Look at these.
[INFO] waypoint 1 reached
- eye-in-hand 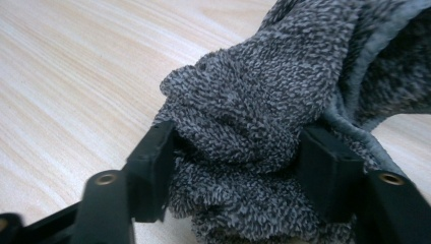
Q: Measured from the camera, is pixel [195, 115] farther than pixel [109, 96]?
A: no
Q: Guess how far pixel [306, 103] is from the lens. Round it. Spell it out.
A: three inches
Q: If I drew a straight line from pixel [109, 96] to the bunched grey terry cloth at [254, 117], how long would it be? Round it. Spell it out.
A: four inches
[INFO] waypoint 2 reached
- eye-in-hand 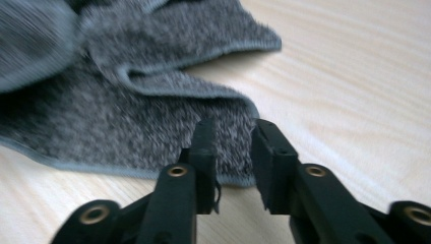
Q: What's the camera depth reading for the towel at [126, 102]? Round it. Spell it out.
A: six inches
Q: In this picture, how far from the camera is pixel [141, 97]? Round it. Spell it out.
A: six inches
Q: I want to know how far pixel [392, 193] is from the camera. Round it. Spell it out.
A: five inches
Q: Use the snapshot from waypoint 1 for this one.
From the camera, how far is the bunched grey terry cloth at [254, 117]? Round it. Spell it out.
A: three inches
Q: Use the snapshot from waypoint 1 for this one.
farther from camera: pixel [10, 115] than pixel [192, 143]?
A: yes
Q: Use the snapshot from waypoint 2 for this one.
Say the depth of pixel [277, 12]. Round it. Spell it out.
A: eight inches
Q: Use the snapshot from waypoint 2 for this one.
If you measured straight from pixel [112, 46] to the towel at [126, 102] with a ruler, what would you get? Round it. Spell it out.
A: two inches
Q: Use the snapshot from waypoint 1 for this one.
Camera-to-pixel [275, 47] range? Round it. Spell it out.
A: three inches
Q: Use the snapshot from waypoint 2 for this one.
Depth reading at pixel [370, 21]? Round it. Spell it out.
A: seven inches
